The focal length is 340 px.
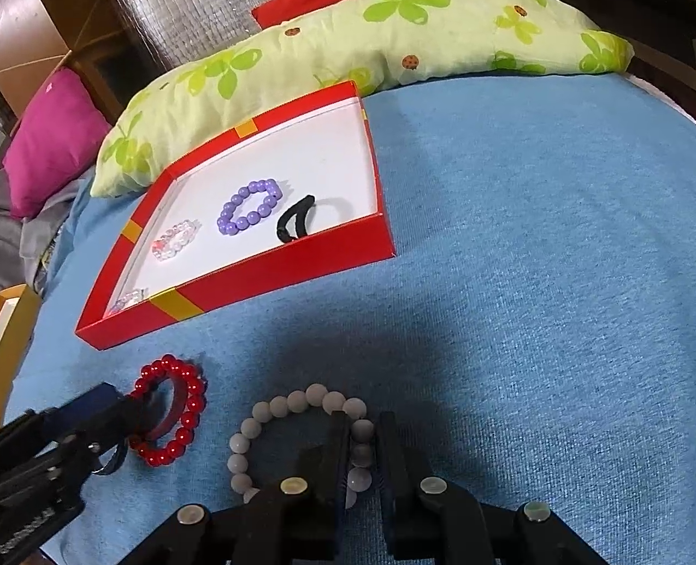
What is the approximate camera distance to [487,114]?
0.258 meters

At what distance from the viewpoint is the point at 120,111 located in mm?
743

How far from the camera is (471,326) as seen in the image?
5.38 inches

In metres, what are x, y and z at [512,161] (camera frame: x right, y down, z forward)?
(0.113, -0.089, 0.204)

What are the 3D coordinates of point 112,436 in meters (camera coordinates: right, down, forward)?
(-0.123, 0.073, 0.128)

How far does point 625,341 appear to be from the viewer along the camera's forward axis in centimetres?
10.6

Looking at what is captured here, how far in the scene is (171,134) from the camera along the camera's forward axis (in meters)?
0.383

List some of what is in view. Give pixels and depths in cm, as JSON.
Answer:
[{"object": "tray", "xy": [265, 287], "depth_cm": 18.7}]

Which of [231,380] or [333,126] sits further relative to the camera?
[333,126]

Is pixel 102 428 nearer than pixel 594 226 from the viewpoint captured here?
Yes

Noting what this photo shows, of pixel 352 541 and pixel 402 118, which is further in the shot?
pixel 402 118

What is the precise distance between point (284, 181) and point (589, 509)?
11.22 inches

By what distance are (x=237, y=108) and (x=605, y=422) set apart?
0.464m

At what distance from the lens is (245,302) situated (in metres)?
0.194

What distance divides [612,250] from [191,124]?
1.518ft

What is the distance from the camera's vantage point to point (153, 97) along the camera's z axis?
1.337 ft

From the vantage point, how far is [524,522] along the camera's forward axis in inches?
2.06

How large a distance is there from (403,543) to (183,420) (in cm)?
13.7
